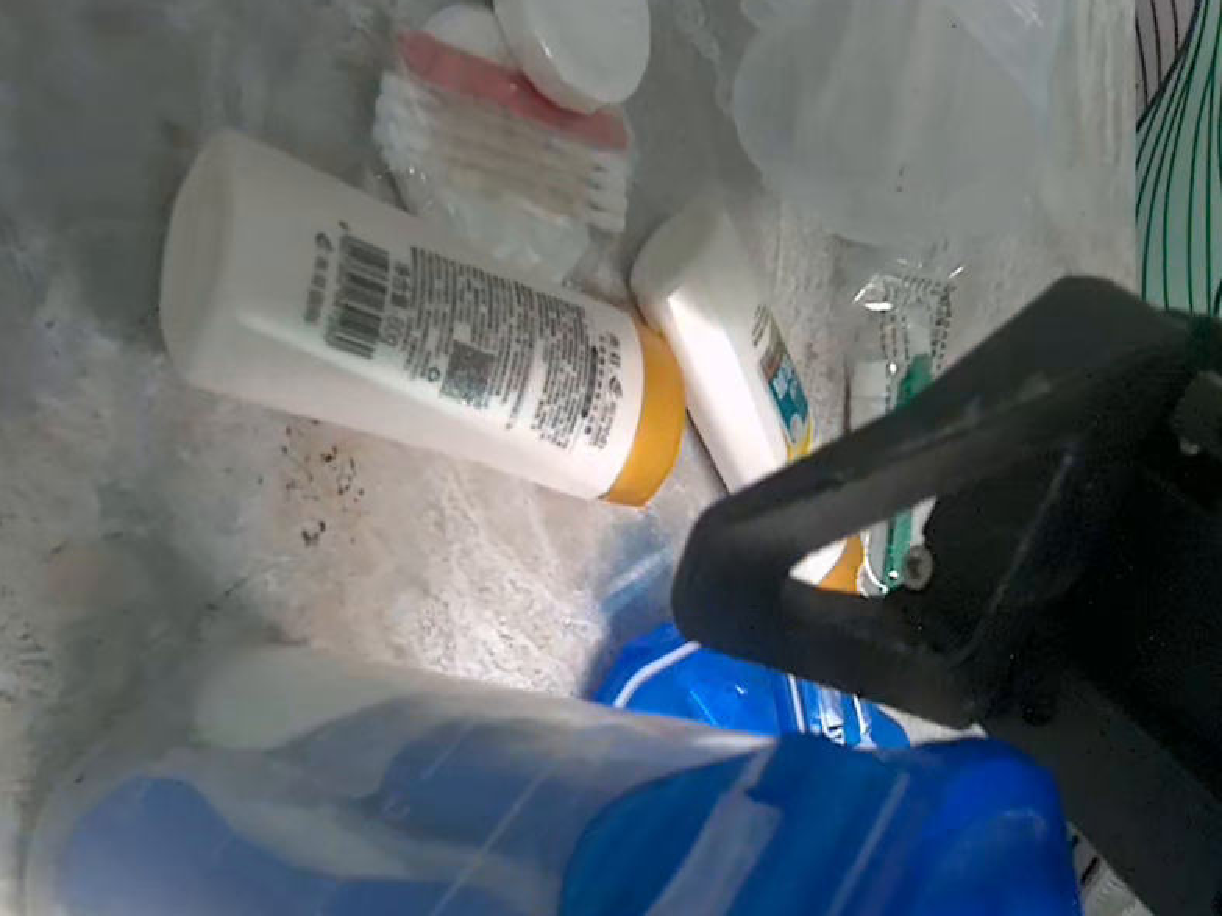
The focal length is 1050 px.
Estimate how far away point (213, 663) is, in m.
0.190
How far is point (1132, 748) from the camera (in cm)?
15.7
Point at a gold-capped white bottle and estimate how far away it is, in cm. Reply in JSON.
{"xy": [401, 333], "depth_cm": 19.0}
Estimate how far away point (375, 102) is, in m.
0.210
